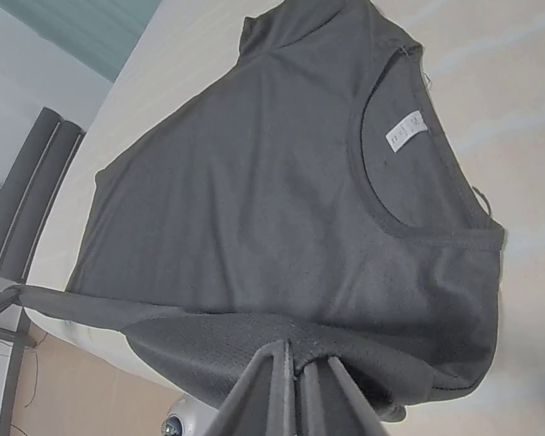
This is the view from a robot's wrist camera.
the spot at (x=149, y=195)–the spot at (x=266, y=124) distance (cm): 21.7
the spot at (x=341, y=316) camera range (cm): 20.6
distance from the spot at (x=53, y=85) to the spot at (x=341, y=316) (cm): 273.0
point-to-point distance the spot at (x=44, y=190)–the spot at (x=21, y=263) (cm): 51.1
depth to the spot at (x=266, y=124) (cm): 33.8
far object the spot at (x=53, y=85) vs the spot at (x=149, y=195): spot at (x=53, y=85)
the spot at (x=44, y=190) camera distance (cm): 197.1
